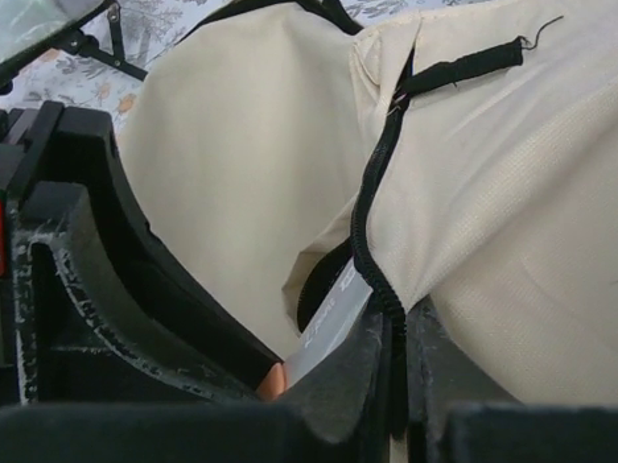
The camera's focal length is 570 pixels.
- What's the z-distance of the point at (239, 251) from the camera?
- The depth is 12.7 in.
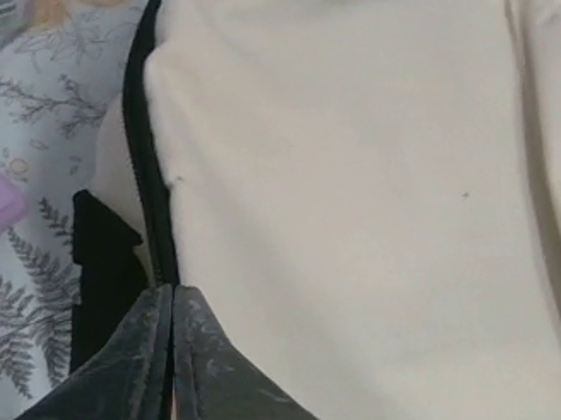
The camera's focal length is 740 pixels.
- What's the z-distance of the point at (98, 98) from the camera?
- The depth is 13.6 in.
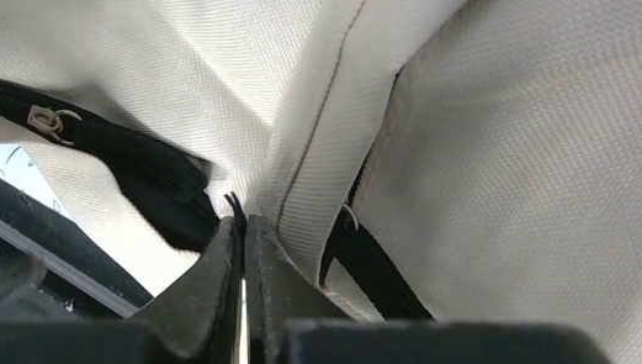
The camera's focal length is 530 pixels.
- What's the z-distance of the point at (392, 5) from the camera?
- The depth is 4.6 in.
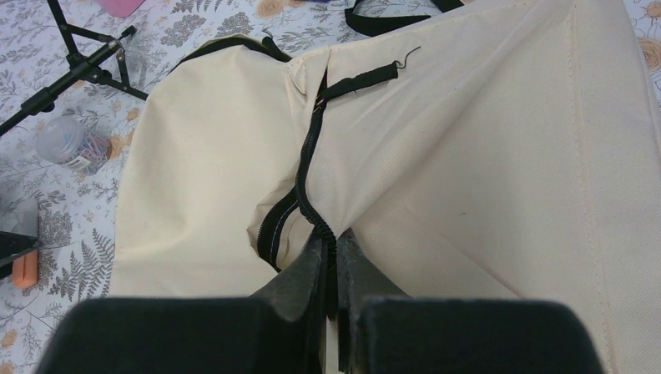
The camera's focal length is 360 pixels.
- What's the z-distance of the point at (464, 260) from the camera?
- The depth is 8.8 in.
